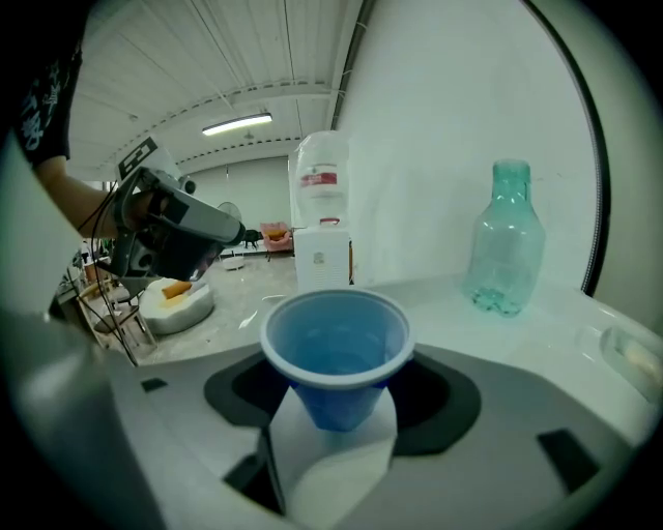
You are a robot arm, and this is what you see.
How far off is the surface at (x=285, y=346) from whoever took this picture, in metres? 0.085 m
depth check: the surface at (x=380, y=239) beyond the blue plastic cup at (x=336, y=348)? Yes
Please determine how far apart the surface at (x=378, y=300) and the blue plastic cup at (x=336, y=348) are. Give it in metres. 0.047 m
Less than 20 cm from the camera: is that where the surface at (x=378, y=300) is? Yes
